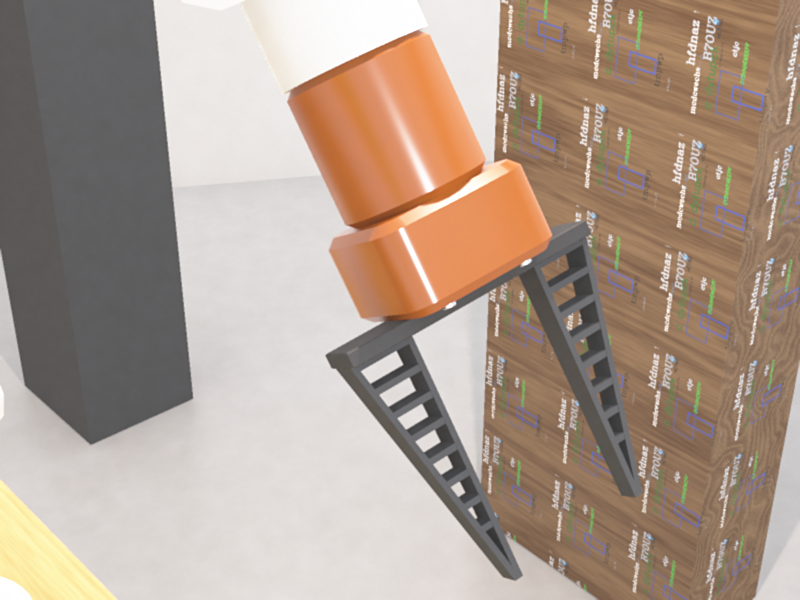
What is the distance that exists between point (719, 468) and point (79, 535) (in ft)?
3.543

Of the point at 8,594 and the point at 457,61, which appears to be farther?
the point at 457,61

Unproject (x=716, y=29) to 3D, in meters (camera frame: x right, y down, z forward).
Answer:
(0.371, -0.317, 1.519)

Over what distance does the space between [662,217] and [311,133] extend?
50.85 inches

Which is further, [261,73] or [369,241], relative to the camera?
[261,73]

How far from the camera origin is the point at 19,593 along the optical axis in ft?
2.734

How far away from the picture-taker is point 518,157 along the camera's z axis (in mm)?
1853

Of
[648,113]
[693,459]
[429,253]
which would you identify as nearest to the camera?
[429,253]

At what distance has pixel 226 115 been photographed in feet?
10.823

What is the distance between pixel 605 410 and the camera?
0.491m

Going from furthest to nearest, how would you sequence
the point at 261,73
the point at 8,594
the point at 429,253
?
the point at 261,73 → the point at 8,594 → the point at 429,253

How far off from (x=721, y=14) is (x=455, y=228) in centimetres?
116.6

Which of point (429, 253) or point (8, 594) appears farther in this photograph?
point (8, 594)

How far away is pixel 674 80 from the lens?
5.224 ft

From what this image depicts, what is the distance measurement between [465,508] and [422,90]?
148 millimetres

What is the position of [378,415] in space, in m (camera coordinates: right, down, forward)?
(-0.008, 0.041, 0.456)

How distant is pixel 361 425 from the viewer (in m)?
2.472

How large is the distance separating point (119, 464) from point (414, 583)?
0.621 m

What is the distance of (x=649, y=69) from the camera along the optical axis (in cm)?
161.6

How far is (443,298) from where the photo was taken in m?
0.436

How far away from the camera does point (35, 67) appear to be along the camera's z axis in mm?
2040

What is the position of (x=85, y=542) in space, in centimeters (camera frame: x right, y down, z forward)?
(-53.1, 40.9, 218.7)

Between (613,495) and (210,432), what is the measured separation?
0.848 metres
